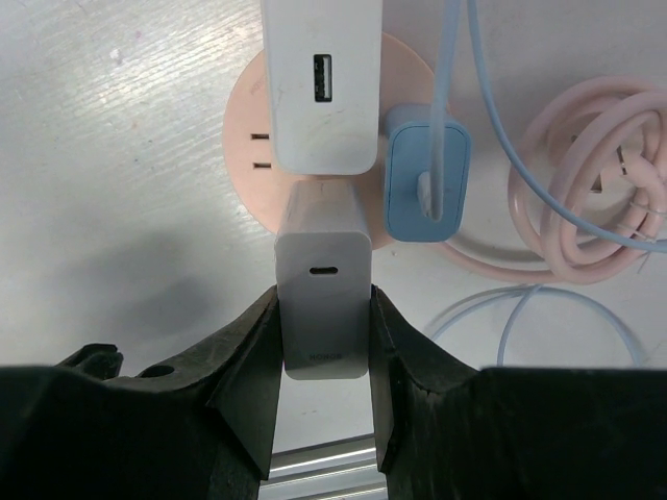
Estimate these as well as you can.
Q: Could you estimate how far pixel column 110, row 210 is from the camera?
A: About 22.5 cm.
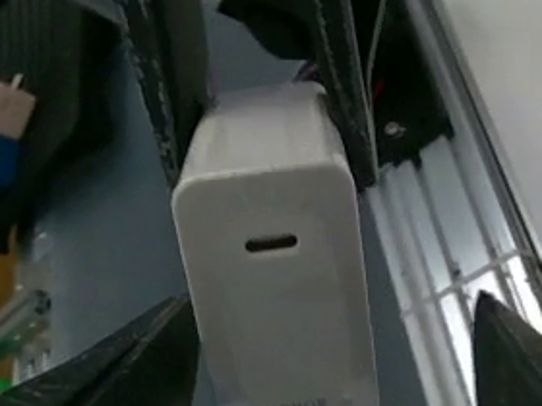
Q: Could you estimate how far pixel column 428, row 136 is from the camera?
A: About 50.7 cm.
